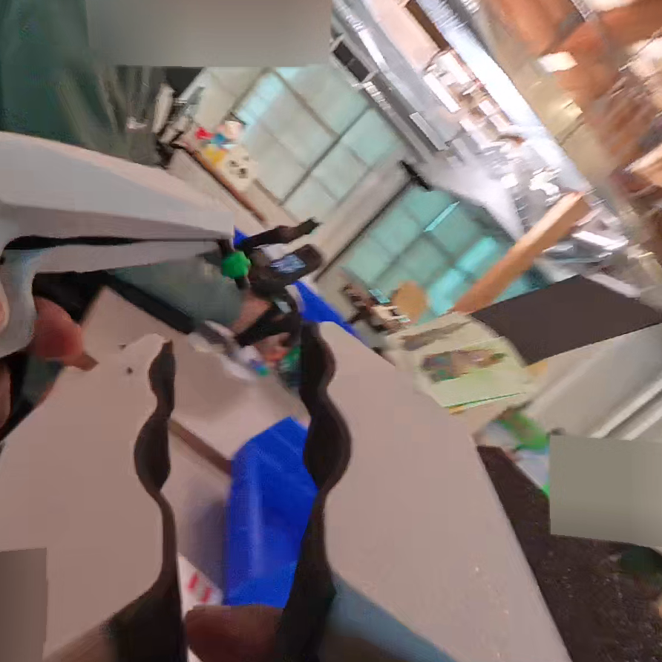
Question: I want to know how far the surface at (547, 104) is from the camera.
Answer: 479.4cm

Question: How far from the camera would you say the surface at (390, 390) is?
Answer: 10.8cm

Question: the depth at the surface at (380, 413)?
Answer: 10.1cm

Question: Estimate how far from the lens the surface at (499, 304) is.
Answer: 136.5cm

